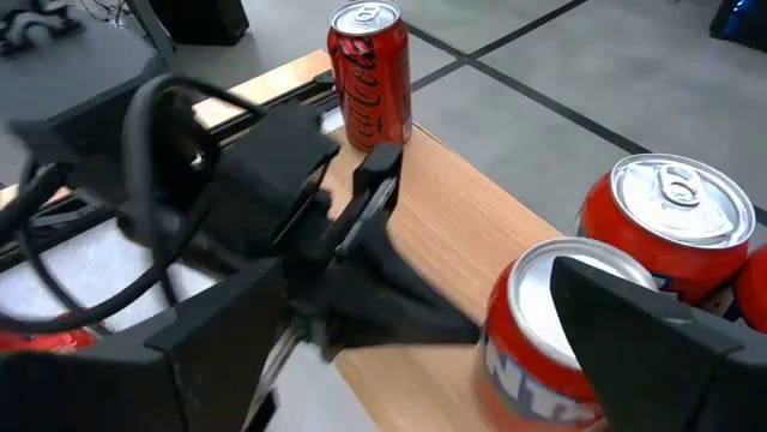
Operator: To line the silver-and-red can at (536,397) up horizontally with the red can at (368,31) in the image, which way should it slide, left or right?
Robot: left
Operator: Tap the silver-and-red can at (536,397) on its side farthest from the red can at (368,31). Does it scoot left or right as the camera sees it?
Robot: left
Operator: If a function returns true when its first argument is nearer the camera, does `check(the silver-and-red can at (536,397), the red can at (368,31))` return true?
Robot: yes
